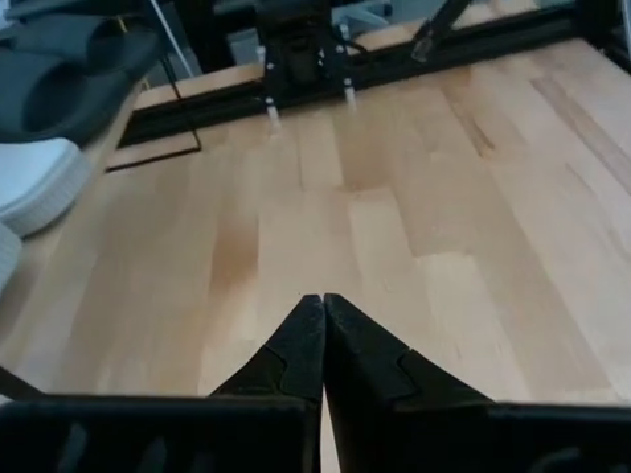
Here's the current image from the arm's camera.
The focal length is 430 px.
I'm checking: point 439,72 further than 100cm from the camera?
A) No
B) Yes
A
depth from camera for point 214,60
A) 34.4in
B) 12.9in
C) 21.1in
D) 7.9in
A
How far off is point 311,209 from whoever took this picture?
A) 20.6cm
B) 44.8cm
B
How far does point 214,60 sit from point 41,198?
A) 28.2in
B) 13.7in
A
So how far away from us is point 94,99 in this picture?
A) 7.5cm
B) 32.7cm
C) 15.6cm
B
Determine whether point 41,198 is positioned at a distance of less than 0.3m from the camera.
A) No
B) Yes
B
